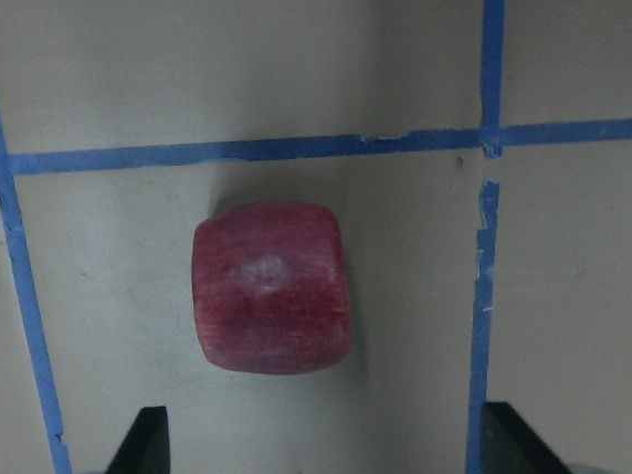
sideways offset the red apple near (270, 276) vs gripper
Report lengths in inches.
0.7 inches to the left
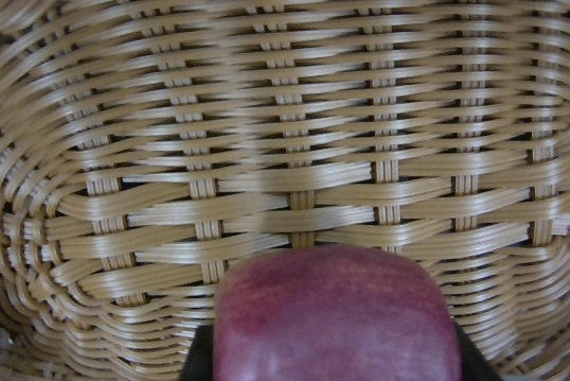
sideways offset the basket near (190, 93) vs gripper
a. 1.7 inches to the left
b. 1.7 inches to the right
a. 1.7 inches to the left
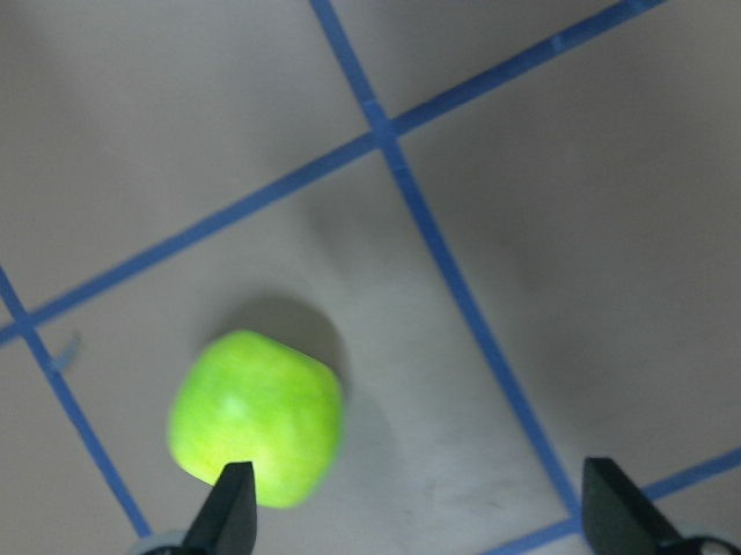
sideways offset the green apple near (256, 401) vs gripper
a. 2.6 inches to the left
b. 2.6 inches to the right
a. 2.6 inches to the left
